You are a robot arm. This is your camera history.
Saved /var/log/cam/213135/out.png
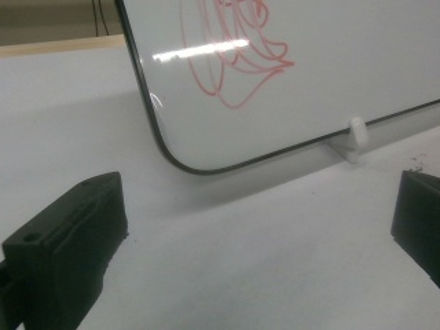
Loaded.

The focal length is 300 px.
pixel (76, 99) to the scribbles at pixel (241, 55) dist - 17 cm
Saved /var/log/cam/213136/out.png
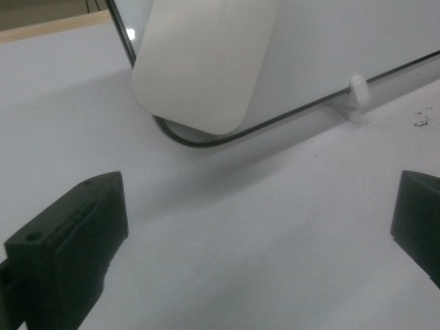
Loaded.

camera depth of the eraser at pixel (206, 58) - 15 cm
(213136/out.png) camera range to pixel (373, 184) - 19 cm
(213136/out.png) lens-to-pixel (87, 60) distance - 30 cm
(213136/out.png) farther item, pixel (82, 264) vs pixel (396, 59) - Pixel (396, 59)
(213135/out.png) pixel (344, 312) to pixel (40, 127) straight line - 26 cm
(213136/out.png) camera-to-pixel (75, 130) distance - 24 cm
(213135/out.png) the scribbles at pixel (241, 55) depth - 18 cm
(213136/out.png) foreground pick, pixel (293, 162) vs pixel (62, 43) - Pixel (293, 162)
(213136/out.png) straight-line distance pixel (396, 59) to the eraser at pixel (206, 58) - 16 cm
